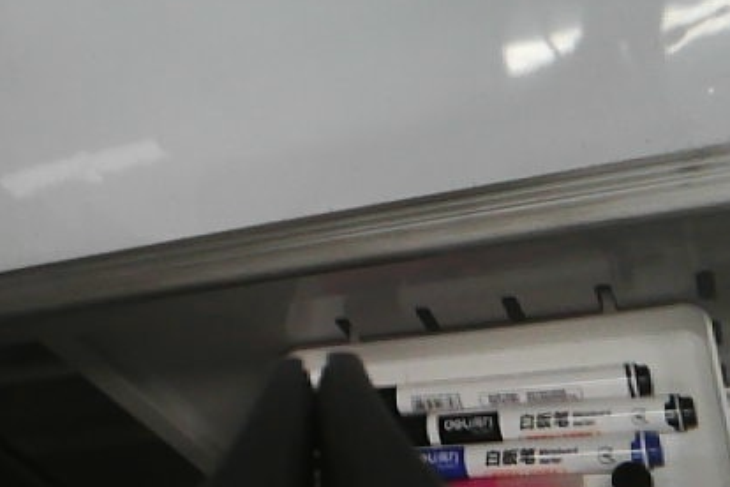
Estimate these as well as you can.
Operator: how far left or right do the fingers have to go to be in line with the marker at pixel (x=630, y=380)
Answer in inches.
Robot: 5.5 inches to the right
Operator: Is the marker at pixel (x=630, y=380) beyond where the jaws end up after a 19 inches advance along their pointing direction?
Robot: no
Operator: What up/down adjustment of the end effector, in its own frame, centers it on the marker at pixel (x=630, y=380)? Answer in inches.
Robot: 5.6 inches down
